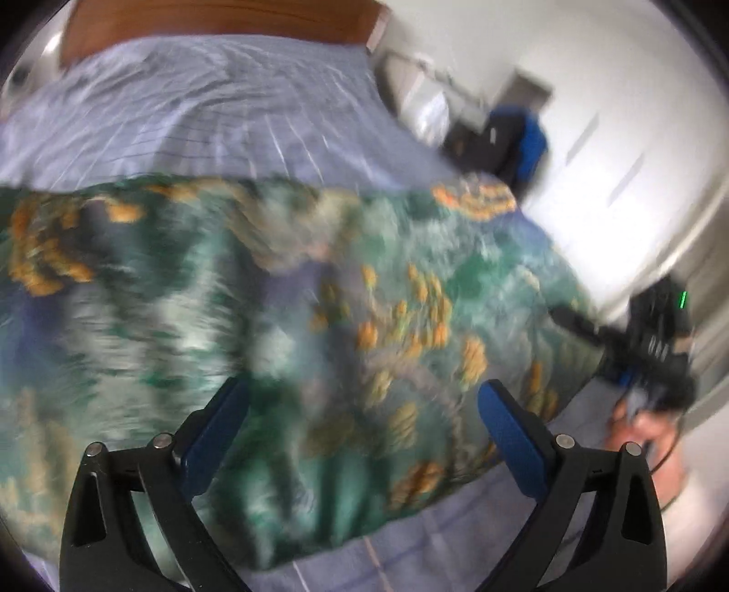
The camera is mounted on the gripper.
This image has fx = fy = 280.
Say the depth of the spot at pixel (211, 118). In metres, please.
0.368 metres
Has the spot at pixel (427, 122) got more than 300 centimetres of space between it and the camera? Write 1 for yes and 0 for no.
0
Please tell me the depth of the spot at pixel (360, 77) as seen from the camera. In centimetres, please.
106.5 centimetres
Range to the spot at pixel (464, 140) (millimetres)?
1537 millimetres
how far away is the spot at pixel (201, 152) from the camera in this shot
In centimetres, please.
29.2 centimetres
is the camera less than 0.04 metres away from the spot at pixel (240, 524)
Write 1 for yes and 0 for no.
0
